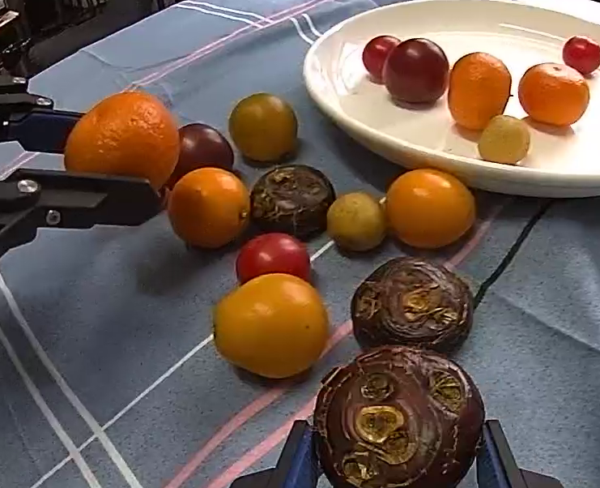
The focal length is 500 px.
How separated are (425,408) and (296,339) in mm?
67

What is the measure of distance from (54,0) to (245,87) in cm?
417.3

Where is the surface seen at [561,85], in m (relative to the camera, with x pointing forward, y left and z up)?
(0.244, -0.142, 0.094)

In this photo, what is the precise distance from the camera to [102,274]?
237 mm

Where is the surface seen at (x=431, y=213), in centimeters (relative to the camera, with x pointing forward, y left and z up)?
(20.1, -5.4, 1.3)

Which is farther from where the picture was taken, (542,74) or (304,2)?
(304,2)

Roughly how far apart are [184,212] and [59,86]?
0.328 metres

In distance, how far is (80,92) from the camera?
1.381 ft

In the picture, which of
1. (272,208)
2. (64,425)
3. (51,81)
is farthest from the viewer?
(51,81)

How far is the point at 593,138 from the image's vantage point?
0.827ft

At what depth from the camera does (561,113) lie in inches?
9.73

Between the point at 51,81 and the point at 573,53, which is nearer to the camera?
the point at 573,53

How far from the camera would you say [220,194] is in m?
0.221

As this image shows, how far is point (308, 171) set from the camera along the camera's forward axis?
0.240 m

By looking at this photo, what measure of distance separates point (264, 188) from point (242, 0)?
381mm

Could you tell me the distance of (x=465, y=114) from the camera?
0.830 feet

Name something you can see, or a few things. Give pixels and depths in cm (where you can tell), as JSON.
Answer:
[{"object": "cherry tomato", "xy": [272, 258], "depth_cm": 19.7}, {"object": "dark brown water chestnut", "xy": [400, 446]}]

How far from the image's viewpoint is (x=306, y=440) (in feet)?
0.356
